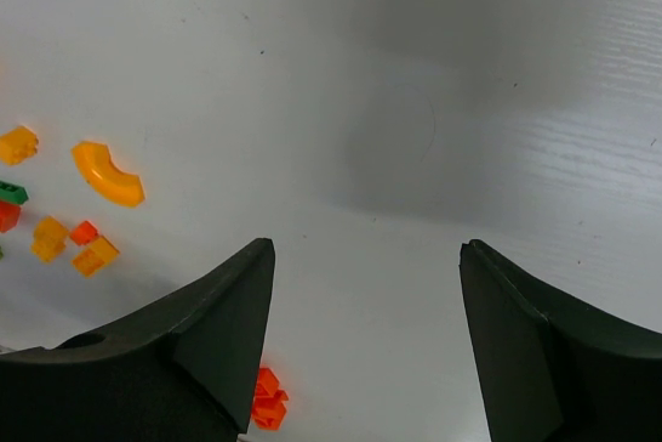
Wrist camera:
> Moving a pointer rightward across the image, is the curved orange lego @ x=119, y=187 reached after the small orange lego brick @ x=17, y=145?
Yes
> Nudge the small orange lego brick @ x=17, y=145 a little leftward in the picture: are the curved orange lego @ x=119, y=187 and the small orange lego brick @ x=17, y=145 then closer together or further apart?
Further apart
